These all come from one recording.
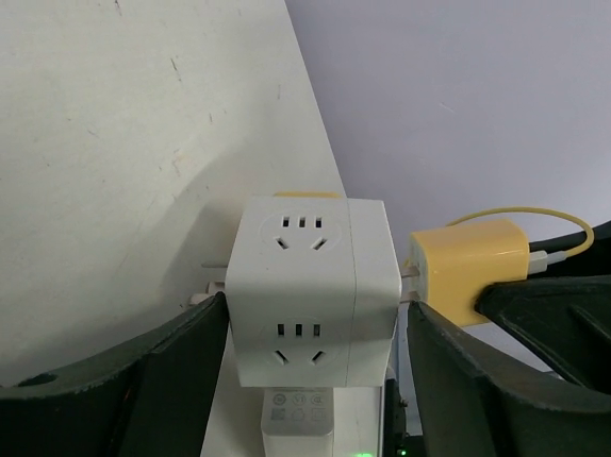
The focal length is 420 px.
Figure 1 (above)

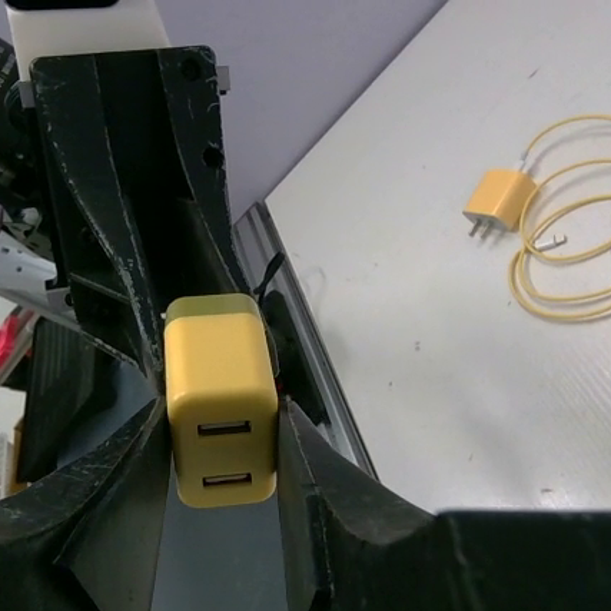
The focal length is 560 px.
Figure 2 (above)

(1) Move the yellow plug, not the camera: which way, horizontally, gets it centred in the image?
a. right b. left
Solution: b. left
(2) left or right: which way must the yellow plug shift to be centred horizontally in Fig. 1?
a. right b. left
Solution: b. left
